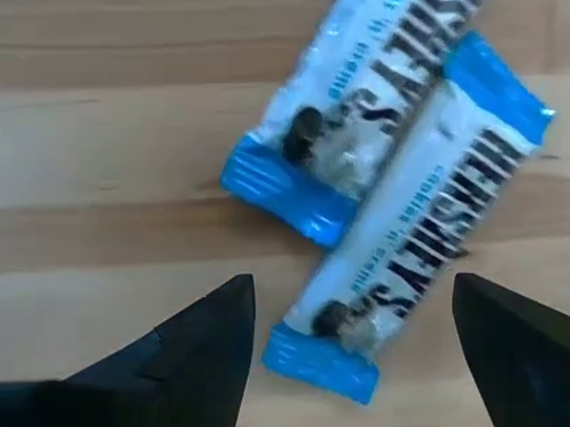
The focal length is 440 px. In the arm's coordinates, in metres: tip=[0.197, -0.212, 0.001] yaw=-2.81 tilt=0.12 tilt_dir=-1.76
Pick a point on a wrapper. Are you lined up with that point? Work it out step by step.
Wrapper: pixel (478, 130)
Going straight down, the gripper lands at: (361, 285)
Offset right in the picture ~ 0.027 m
Offset up in the picture ~ 0.041 m
Picture right, in the arm's axes = (cos(yaw), sin(yaw)) = (cos(-2.81), sin(-2.81)) = (-0.946, -0.326)
Picture up, in the arm's axes = (-sin(yaw), cos(yaw)) = (0.326, -0.946)
Move = offset right * picture right + offset up * picture up = 0.027 * (-0.946, -0.326) + 0.041 * (0.326, -0.946) = (-0.012, -0.048) m
New position = tip + move = (0.197, -0.212) + (-0.012, -0.048) = (0.185, -0.260) m
Length of the move = sqrt((-0.012)**2 + (-0.048)**2) = 0.049 m
Lined up (within 0.02 m)? 0.049 >= 0.02, so no
